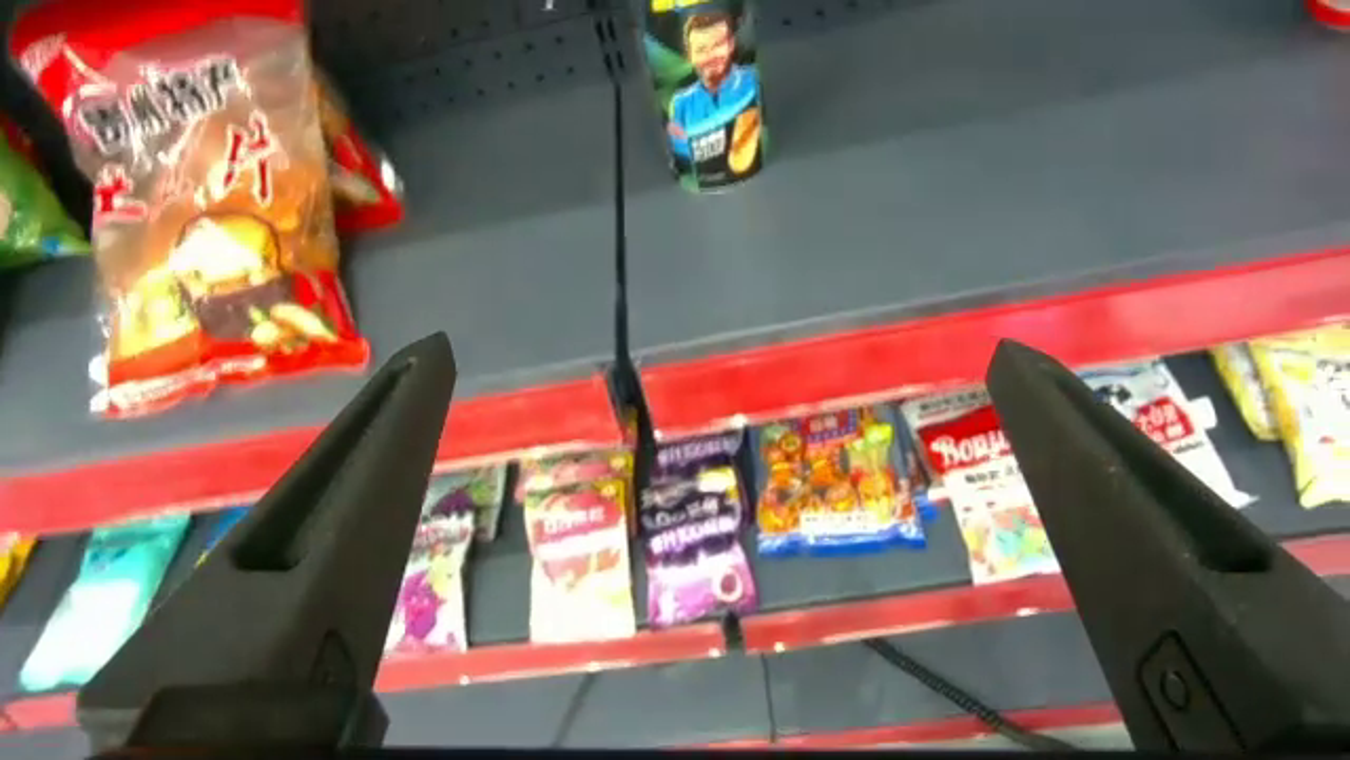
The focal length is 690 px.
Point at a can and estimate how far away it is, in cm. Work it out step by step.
Pixel: (701, 51)
Endpoints: (657, 97), (760, 86)
Apparent size = √((760 − 657)² + (97 − 86)²) = 104 px
Actual size ≈ 5.8 cm
Depth = focal length × actual size / apparent size = 690 × 5.8 / 104 = 38.5 cm
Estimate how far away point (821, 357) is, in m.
0.34
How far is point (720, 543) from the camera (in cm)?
71.2
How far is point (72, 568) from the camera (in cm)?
86.7
